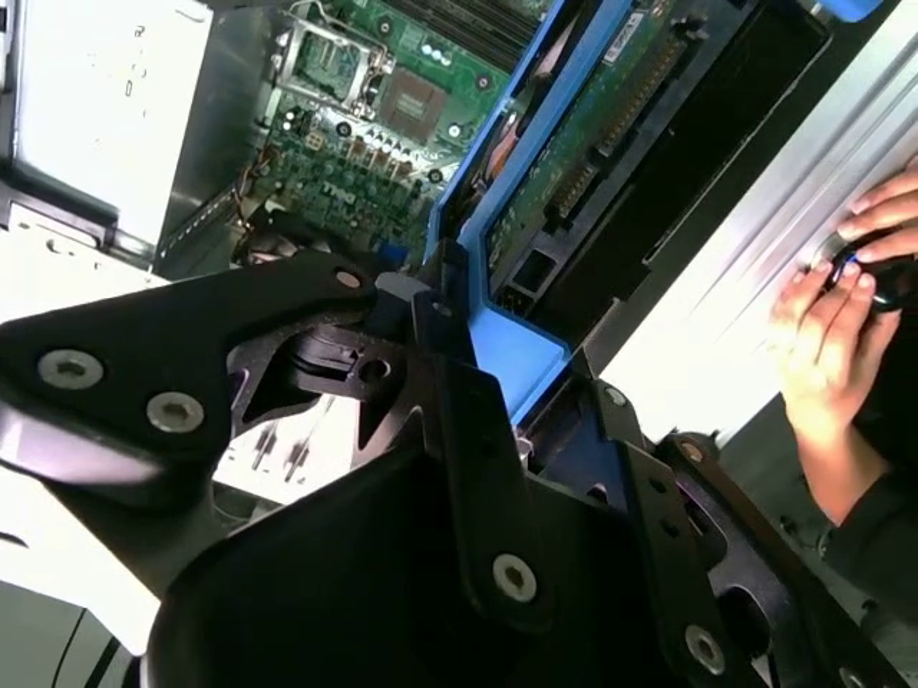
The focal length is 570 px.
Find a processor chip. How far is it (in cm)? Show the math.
Location: (412, 106)
Opposite edges: (399, 132), (424, 79)
Apparent span = √((424 - 399)² + (132 - 79)²) = 59 px
True span ≈ 4.0 cm
Depth = focal length × true span / apparent span = 570 × 4.0 / 59 = 38.6 cm
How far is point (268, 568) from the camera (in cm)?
6.1
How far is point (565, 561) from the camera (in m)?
0.080
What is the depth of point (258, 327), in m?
0.087
